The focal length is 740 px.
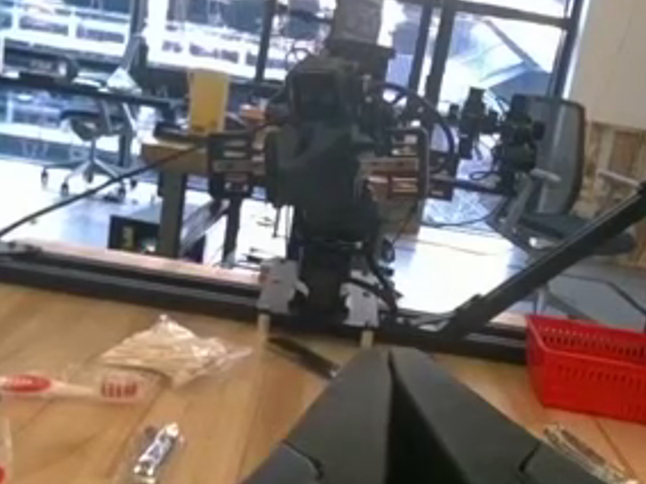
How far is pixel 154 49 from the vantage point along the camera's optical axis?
4143mm

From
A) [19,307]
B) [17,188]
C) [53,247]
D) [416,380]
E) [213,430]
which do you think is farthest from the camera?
[17,188]

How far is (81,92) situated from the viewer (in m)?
3.903

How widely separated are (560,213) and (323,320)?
3.136 metres

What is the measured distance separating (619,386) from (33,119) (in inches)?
153.61

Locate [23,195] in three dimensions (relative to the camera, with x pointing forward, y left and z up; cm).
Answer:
(379.0, 153.1, 23.8)

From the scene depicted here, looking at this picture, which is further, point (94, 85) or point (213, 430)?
point (94, 85)

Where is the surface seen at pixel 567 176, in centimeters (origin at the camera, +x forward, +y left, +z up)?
(348.8, -115.3, 30.6)

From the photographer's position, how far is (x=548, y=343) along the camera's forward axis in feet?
2.449

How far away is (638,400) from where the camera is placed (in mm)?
654

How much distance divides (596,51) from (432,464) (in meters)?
4.386

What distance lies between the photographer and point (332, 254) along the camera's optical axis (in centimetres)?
76.5

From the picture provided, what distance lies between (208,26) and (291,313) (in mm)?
3625

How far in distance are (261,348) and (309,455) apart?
2.125ft

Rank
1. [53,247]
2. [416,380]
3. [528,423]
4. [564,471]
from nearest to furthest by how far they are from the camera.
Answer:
[564,471], [416,380], [528,423], [53,247]

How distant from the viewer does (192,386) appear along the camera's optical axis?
0.603 m

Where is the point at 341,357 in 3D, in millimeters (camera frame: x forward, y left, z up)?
(721, -18, -113)

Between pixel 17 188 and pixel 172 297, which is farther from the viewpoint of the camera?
pixel 17 188

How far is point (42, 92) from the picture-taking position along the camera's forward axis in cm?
396.2

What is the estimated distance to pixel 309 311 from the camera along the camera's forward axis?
769mm

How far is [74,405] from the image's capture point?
1.779ft

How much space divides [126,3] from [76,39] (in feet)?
1.143

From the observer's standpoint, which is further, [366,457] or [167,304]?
[167,304]
